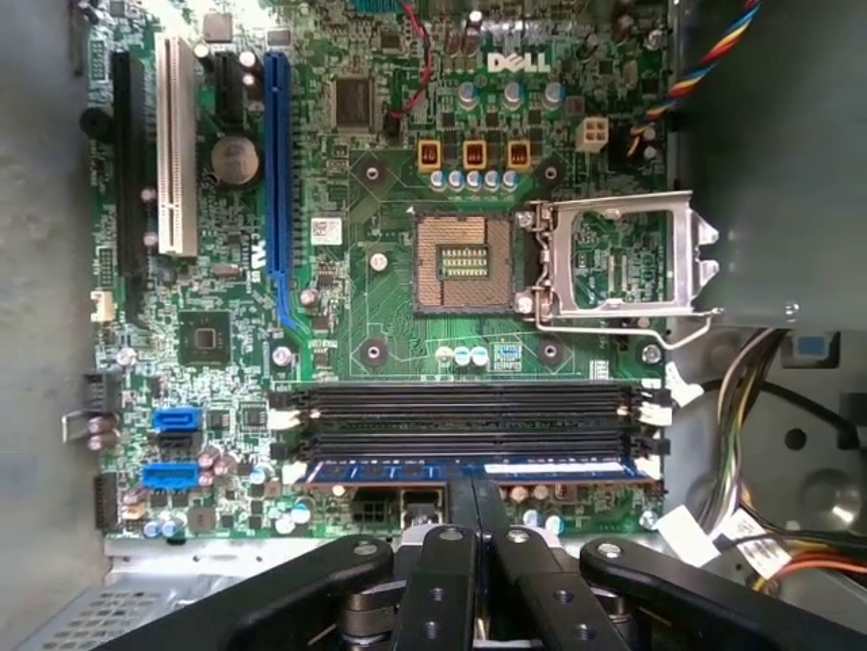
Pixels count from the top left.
What's the grasp width for the square socket? Measure in cm. Roughly is fine. Digits only.
=> 4
Taking depth into account, what's the distance between the black parallel sockets at x=461, y=407 and the green printed board at x=392, y=319? Measure in cm. Roughly is fine. Digits only.
=> 5
